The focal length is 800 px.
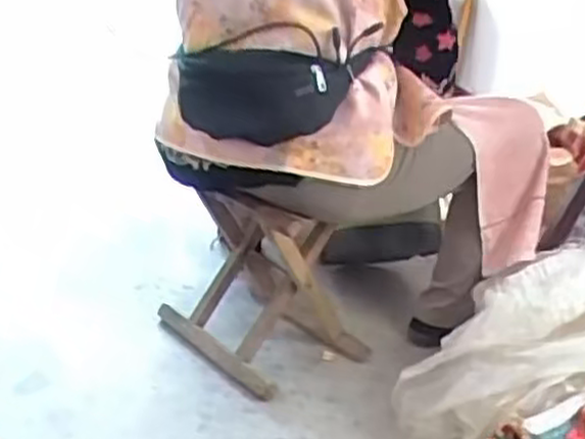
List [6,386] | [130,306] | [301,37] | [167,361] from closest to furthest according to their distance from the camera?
1. [301,37]
2. [6,386]
3. [167,361]
4. [130,306]

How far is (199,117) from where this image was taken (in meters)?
1.274

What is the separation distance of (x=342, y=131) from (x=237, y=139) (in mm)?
168

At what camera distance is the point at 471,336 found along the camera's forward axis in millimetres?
1273

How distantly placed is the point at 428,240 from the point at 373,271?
0.255 m

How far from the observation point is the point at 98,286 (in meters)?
1.885

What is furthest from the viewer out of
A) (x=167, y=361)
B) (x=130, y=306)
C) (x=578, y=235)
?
(x=578, y=235)

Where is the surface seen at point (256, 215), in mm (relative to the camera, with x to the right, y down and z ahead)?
(-61, -6, 1379)

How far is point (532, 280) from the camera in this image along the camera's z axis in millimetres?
1256

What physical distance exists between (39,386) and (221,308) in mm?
468

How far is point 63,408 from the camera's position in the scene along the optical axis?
1303mm

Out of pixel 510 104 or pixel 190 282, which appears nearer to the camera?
pixel 510 104

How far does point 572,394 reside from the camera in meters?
1.172

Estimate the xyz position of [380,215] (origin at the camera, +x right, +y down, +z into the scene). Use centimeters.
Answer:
(17.1, -0.7, 156.7)

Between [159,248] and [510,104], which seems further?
[159,248]

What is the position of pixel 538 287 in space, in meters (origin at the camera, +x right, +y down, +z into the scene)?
(0.375, 0.103, 1.229)

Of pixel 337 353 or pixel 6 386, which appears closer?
pixel 6 386

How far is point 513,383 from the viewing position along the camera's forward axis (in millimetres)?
1196

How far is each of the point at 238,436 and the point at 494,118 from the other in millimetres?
738

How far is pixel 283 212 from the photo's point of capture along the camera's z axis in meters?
1.329

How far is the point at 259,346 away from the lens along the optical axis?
157.3 centimetres

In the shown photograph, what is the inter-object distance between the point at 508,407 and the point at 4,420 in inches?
31.05

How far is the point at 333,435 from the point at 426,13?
0.722 meters
